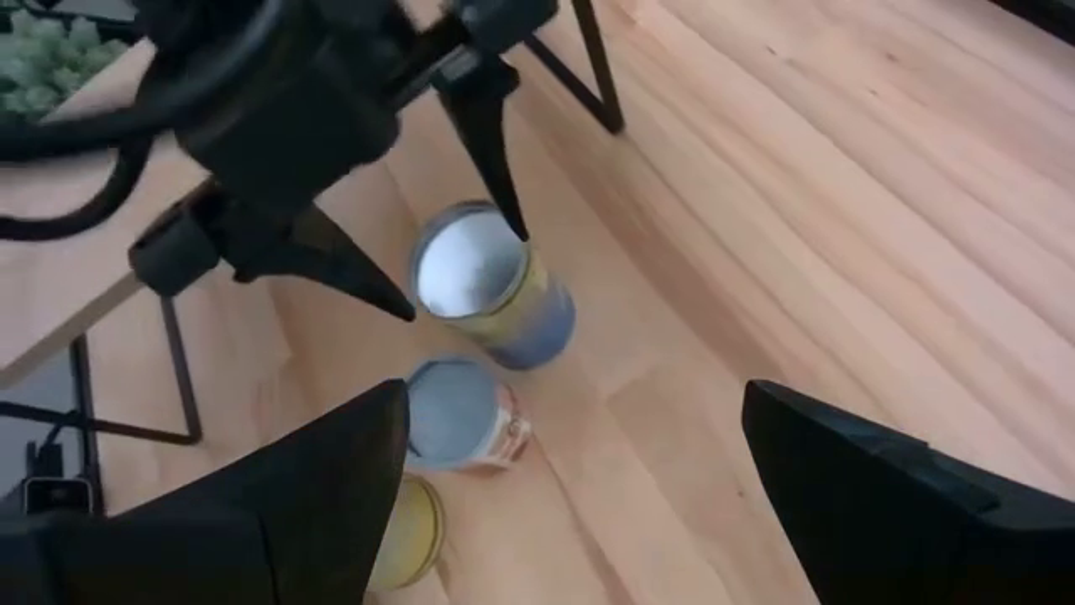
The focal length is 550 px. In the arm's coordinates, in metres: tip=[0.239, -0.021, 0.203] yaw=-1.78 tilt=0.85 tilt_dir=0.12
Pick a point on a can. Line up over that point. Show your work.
Can: at (487, 288)
Spot straight below the gripper: (690, 497)
Gap right in the picture ~ -0.081 m
Gap up in the picture ~ 0.095 m
Picture right, in the arm's axes = (cos(yaw), sin(yaw)) = (cos(-1.78), sin(-1.78)) = (-0.208, -0.978)
Picture up, in the arm's axes = (-sin(yaw), cos(yaw)) = (0.978, -0.208)
Move = gap right * picture right + gap up * picture up = -0.081 * (-0.208, -0.978) + 0.095 * (0.978, -0.208) = (0.110, 0.059) m
Target = tip + move = (0.239, -0.021) + (0.110, 0.059) = (0.349, 0.038) m
Distance to move = sqrt(0.110**2 + 0.059**2) = 0.125 m
Lined up to begin with (within 0.02 m)? 0.125 >= 0.02, so no
